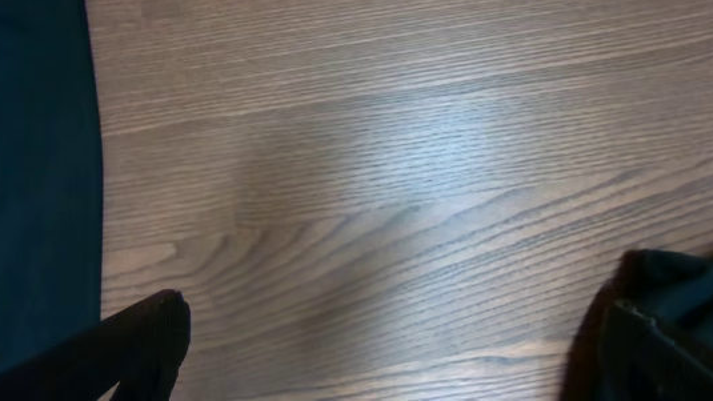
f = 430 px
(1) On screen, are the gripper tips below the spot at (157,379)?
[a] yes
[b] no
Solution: b
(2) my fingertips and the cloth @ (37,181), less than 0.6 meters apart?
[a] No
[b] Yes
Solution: b
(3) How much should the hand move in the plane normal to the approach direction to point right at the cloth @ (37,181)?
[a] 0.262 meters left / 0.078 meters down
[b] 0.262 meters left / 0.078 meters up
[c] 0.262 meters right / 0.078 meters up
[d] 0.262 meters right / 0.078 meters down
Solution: a
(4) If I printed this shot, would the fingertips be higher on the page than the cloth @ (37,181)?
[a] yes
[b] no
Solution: b
